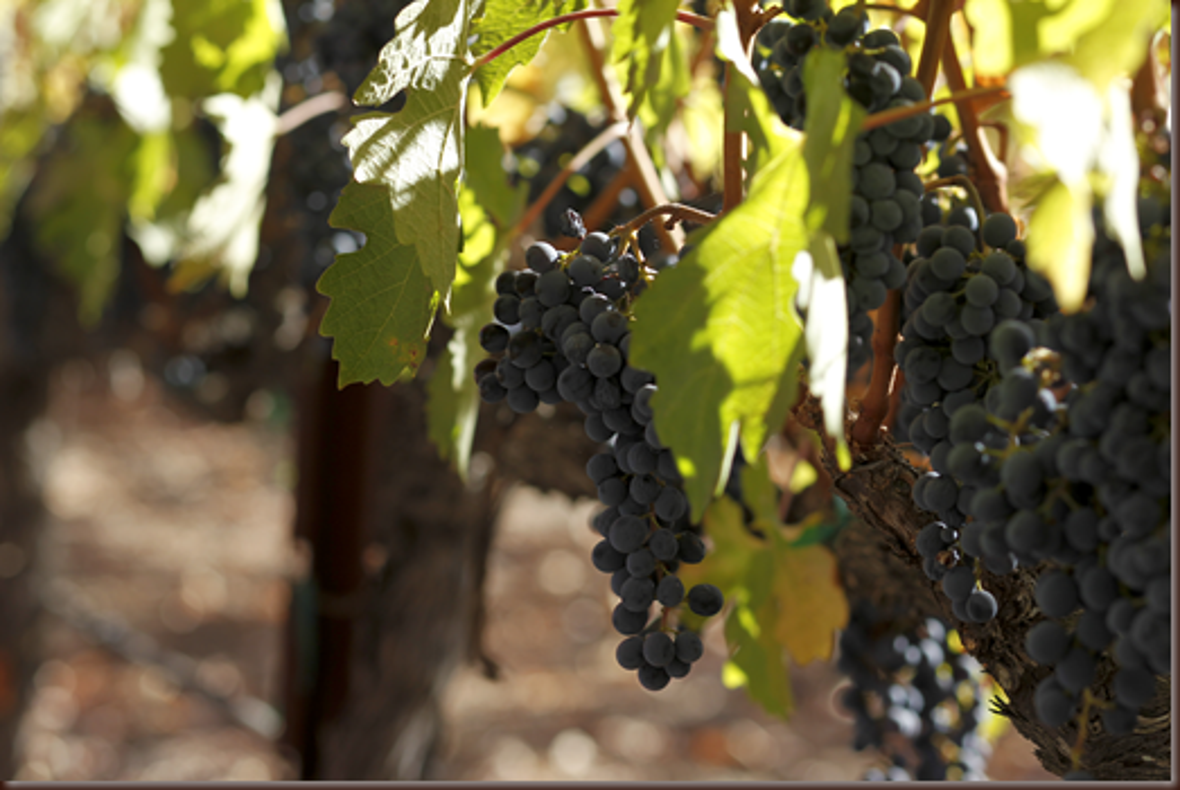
[request] longest dimension the yellowing leaf at pixel x=727, y=328
(in centimetres) Number only.
[reply] 12.7
[request] What's the minimum gripper opening that fits around the grape stem at pixel x=574, y=19? (in centimetres) Number only.
[reply] 0.4
[request] Which is at a greater distance from the camera, the bunch of wine grapes at pixel x=1090, y=477 or the grape stem at pixel x=574, y=19?
[reply] grape stem
